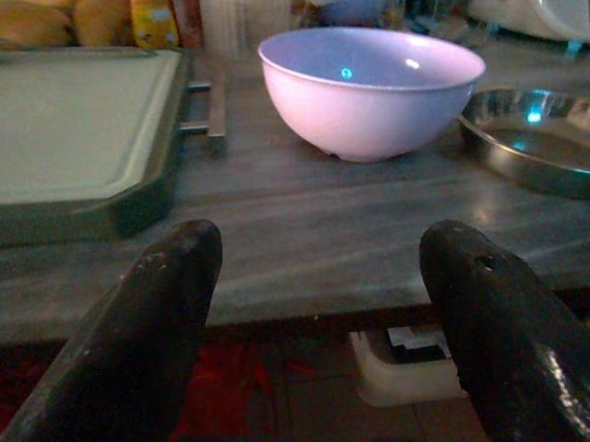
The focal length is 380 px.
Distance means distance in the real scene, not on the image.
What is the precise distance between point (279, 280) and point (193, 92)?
23.0cm

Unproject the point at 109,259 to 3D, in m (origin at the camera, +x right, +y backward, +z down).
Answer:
(-0.087, -0.168, 0.017)

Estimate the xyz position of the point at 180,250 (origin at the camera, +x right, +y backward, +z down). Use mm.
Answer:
(-24, -76, 6)

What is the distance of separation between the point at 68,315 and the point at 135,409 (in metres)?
0.110

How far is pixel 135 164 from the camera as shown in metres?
0.193

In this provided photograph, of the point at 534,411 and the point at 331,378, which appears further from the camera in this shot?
the point at 331,378

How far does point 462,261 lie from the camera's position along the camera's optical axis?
7.7 cm

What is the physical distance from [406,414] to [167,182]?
2.613 feet

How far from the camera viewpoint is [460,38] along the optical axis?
1.713 feet

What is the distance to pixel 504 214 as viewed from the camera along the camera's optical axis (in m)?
0.207

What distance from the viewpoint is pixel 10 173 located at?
178 millimetres

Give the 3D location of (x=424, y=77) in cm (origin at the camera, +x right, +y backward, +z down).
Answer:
(8.8, -26.2, -10.2)

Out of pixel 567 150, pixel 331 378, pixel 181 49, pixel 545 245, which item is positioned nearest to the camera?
pixel 545 245

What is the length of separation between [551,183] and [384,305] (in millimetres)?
135

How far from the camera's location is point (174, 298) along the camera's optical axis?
0.223 ft

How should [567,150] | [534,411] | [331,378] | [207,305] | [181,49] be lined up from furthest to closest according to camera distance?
1. [331,378]
2. [181,49]
3. [567,150]
4. [207,305]
5. [534,411]

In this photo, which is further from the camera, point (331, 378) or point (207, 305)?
point (331, 378)

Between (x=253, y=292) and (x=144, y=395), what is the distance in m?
0.099

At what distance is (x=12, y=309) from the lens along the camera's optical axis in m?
0.147

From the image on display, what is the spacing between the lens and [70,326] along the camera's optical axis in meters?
0.146

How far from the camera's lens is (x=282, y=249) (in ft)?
0.584

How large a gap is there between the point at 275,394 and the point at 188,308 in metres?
0.829

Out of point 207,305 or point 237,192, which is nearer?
point 207,305
